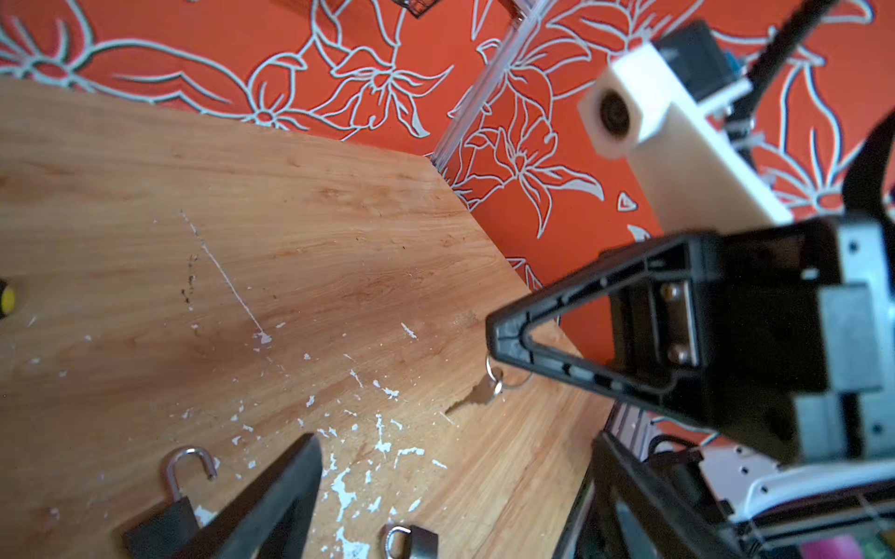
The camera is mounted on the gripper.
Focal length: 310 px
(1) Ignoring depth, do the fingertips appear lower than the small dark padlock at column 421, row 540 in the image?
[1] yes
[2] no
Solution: 2
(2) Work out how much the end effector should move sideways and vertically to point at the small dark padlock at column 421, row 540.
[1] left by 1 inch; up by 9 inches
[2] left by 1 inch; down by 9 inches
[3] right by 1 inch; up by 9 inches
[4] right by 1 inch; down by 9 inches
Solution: 2
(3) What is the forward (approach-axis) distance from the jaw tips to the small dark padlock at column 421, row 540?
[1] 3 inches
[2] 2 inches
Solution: 1
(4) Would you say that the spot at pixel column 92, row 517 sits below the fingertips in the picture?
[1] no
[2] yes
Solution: 2
